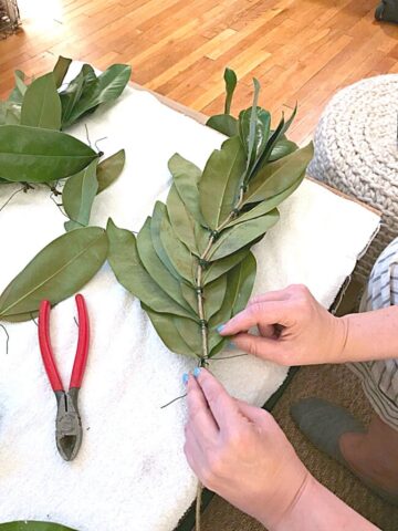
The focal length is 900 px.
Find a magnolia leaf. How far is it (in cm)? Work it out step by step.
Position in the image: (137, 272)
Edges: (106, 227), (182, 316)
Size in the image = √((182 - 106)² + (316 - 227)²) = 117 px
True size ≈ 13.6 cm
Depth = focal length × true size / size in the image = 900 × 13.6 / 117 = 104.6 cm
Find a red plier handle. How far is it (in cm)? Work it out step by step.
Position in the image: (79, 351)
Edges: (63, 389), (75, 297)
Size in the image = √((75 - 63)² + (389 - 297)²) = 93 px
True size ≈ 10.2 cm
Depth = focal length × true size / size in the image = 900 × 10.2 / 93 = 98.7 cm
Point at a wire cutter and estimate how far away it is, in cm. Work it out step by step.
Position in the image: (70, 396)
Edges: (70, 460), (76, 297)
Size in the image = √((76 - 70)² + (460 - 297)²) = 163 px
True size ≈ 17.0 cm
Depth = focal length × true size / size in the image = 900 × 17.0 / 163 = 93.9 cm
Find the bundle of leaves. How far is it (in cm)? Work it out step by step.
Position in the image: (209, 232)
Edges: (156, 330), (293, 113)
Size in the image = √((293 - 156)² + (330 - 113)²) = 257 px
True size ≈ 30.4 cm
Depth = focal length × true size / size in the image = 900 × 30.4 / 257 = 106.5 cm
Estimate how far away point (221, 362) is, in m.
0.992
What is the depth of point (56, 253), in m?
1.051
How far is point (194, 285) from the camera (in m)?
1.023
